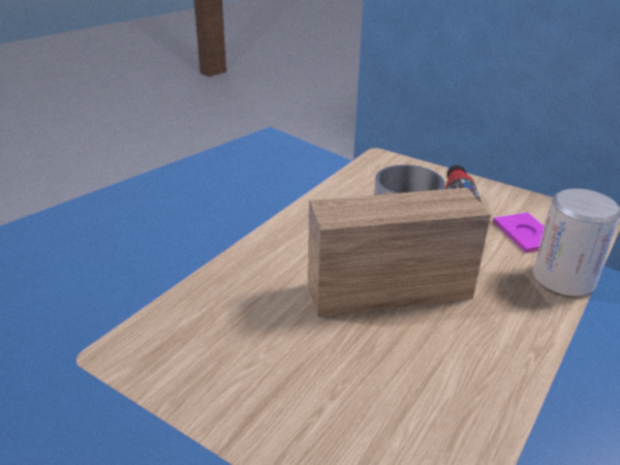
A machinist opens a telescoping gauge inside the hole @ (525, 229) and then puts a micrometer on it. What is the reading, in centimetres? ~2.8 cm
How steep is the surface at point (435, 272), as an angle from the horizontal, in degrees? ~90 deg
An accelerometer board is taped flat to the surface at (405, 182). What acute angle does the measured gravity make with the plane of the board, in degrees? ~0 deg
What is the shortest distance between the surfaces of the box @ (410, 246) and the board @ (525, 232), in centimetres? ~10.9 cm
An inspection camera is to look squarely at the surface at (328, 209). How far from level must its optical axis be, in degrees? ~90 deg
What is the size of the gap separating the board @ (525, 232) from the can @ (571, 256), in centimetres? ~2.5 cm
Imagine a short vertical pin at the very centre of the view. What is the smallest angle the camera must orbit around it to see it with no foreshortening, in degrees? ~33 deg
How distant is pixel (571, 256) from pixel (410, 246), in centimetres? ~19.3 cm
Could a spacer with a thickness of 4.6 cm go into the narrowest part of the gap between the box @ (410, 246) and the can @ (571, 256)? yes
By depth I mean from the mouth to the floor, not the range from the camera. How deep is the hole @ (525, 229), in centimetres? ~0.5 cm
